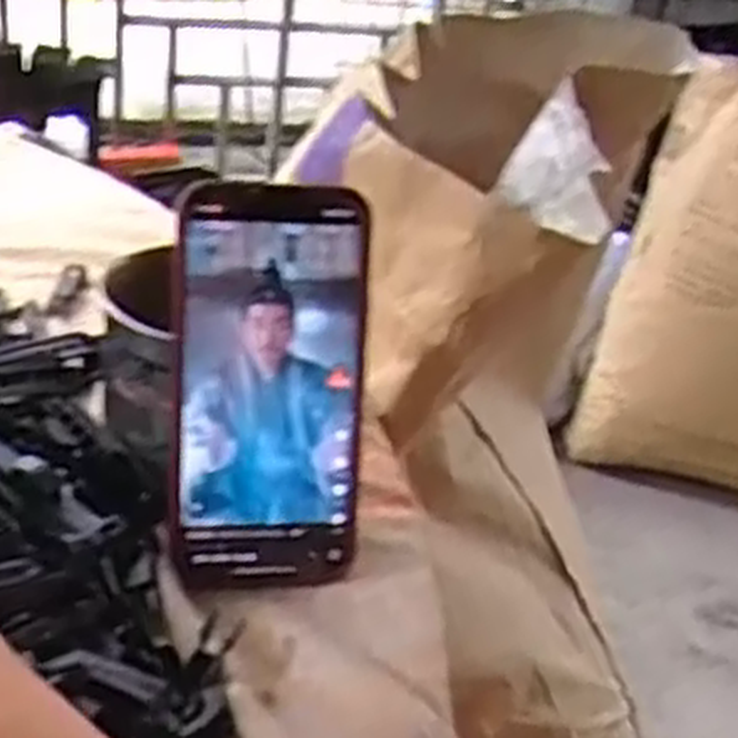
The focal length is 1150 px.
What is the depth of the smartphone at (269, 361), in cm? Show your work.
Opposite edges: (271, 183), (266, 588)
True size across the line of sight ≈ 16.1 cm
Size in the image = √((271 - 266)² + (588 - 183)²) = 405 px
Depth = focal length × true size / size in the image = 1150 × 16.1 / 405 = 45.7 cm
